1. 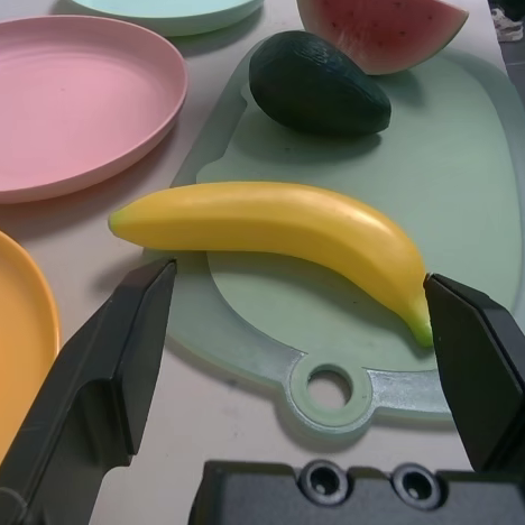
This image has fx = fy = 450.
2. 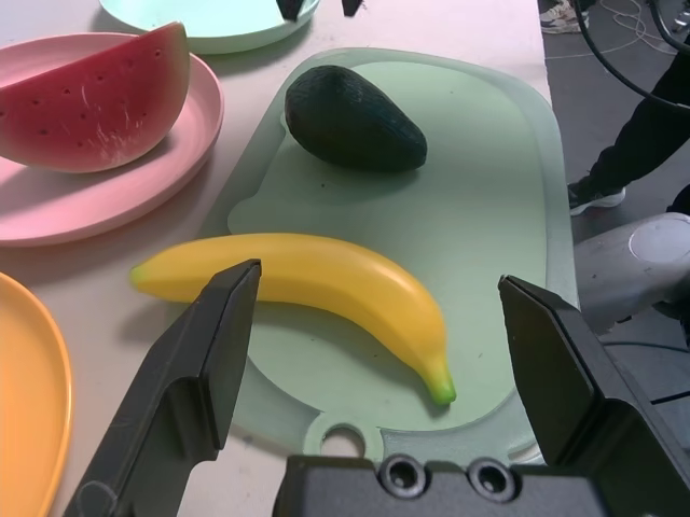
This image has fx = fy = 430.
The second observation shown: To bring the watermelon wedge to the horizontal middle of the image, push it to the right.
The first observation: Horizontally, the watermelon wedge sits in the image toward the right.
